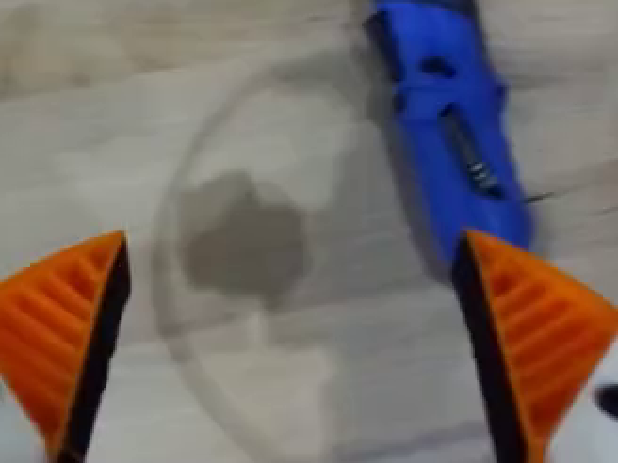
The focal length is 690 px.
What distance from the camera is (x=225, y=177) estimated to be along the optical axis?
0.361 m

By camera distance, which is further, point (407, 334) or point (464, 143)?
point (407, 334)

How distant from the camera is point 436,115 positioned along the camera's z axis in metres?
0.325

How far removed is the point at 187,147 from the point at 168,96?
2.8 centimetres

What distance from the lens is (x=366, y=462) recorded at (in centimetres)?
37.6

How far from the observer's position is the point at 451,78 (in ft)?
1.065

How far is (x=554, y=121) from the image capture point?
0.369 metres

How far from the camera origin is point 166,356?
366mm

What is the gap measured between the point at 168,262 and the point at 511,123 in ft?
0.641

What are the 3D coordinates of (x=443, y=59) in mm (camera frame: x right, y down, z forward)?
(63, -81, 324)

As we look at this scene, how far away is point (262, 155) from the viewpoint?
36.1cm

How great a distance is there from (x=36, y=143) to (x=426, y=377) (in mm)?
241

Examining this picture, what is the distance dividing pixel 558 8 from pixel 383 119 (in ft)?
0.356

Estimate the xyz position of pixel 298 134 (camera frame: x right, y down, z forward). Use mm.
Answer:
(-6, -51, 362)

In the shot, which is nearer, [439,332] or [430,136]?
[430,136]

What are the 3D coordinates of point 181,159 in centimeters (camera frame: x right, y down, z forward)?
(-6.7, -3.8, 35.9)

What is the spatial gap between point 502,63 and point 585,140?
0.060 meters

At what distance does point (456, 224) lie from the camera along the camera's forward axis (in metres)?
0.330

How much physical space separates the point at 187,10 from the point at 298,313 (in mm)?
170

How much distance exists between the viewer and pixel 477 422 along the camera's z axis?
0.379 m

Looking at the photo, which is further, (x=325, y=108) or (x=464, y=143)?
(x=325, y=108)
